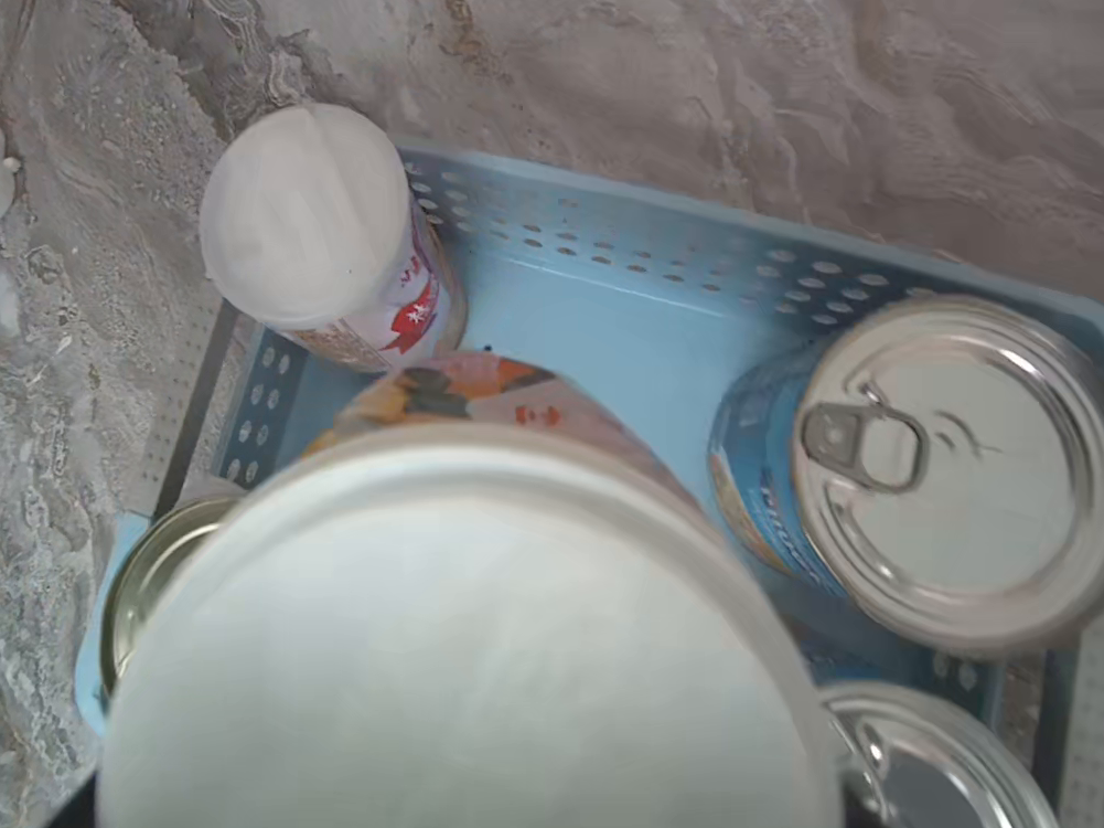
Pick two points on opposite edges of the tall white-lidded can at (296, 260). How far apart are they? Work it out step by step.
True span: about 6.3 cm
Edge pixels: (224, 294), (415, 206)
Apparent span = sqrt((415 - 224)^2 + (294 - 206)^2) = 210 px
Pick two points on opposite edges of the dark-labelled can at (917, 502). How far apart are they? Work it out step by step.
True span: about 8.5 cm
Edge pixels: (861, 608), (1017, 314)
Apparent span = sqrt((1017 - 861)^2 + (608 - 314)^2) = 333 px
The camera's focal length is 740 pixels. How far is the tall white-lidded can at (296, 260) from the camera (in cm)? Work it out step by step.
Depth = focal length * true span / apparent span = 740 * 6.3 / 210 = 22.2 cm
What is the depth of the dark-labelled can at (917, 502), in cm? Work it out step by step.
Depth = focal length * true span / apparent span = 740 * 8.5 / 333 = 18.9 cm
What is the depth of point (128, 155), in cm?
38.2
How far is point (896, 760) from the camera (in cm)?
18.5
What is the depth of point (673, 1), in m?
0.357
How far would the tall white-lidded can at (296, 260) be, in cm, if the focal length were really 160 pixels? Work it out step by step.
Depth = focal length * true span / apparent span = 160 * 6.3 / 210 = 4.8 cm
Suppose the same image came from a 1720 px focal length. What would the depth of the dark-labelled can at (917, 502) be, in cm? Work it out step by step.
Depth = focal length * true span / apparent span = 1720 * 8.5 / 333 = 43.9 cm
